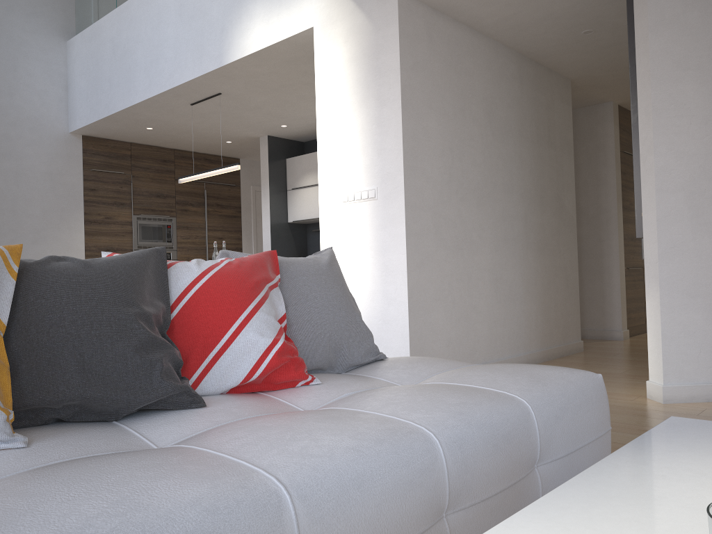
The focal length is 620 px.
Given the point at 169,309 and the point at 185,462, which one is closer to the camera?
the point at 185,462

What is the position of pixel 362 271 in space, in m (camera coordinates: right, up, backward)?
(0.04, -0.03, -4.01)

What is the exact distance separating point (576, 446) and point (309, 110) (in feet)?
17.4

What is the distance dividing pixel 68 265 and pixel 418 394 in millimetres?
910

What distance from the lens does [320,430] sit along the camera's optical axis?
48.1 inches

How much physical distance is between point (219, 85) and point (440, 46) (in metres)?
2.28

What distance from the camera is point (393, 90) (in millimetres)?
3824

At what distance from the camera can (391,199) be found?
3.84 metres

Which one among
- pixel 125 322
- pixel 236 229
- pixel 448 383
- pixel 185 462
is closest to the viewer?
pixel 185 462

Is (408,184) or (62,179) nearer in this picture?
(408,184)

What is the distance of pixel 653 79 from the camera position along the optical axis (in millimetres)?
3381

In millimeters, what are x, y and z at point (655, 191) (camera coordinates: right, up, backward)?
(1636, 412, -3369)

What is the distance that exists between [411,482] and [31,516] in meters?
0.66

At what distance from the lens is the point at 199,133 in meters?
7.25

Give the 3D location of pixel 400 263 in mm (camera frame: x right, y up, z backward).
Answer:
(272, 19, -3801)

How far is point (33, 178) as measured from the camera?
22.1ft

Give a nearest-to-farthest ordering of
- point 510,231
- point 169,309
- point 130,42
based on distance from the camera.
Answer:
point 169,309, point 510,231, point 130,42

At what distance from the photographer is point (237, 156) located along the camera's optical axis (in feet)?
28.5

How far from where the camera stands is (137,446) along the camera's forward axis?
1247 millimetres

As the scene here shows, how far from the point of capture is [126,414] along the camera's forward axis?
140 centimetres

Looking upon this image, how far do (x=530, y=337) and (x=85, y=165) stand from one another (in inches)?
211

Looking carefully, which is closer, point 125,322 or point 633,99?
point 125,322

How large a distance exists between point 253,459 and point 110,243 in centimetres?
688
